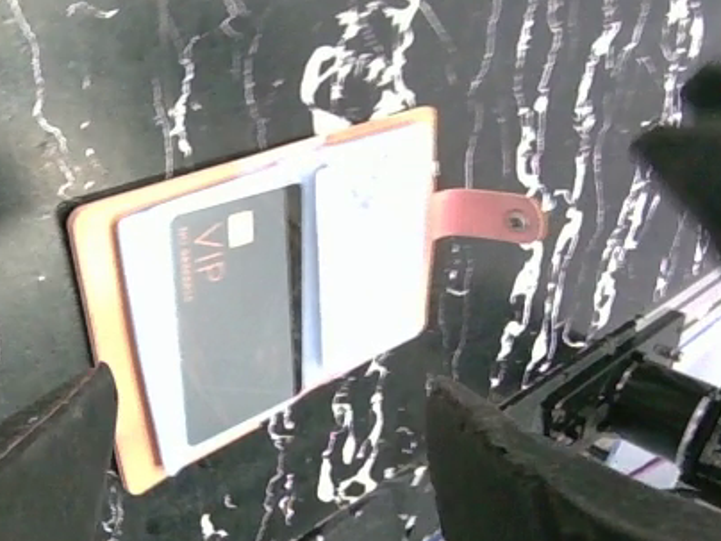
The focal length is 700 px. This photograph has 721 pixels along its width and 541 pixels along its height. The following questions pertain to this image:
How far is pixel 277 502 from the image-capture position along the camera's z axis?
30.0cm

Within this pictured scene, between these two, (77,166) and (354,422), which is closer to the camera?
(77,166)

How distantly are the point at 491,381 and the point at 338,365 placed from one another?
14.9 cm

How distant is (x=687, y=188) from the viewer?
200 millimetres

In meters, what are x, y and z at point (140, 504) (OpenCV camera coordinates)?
(-0.079, 0.084, 0.242)

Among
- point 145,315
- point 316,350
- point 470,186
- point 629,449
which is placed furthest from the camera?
point 629,449

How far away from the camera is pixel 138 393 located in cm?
21.8

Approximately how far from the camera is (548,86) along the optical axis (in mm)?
353

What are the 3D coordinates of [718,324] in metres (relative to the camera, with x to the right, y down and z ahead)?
(0.338, 0.052, 0.705)

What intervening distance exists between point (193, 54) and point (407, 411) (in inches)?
8.41

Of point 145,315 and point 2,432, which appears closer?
point 2,432

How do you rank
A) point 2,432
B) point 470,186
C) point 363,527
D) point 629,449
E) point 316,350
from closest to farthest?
point 2,432 → point 316,350 → point 470,186 → point 363,527 → point 629,449

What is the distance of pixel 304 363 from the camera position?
0.269 meters

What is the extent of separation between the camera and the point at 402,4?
262 mm

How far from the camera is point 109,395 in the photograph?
136mm

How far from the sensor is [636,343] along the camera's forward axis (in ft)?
1.801

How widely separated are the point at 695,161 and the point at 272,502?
206mm

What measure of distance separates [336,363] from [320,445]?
0.156 ft

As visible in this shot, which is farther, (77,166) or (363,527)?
(363,527)

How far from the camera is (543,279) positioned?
0.414 metres

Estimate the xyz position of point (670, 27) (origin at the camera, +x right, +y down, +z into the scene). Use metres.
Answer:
(0.177, -0.139, 0.429)

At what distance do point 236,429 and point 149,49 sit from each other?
13.5 cm

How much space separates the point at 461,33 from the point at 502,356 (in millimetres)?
189
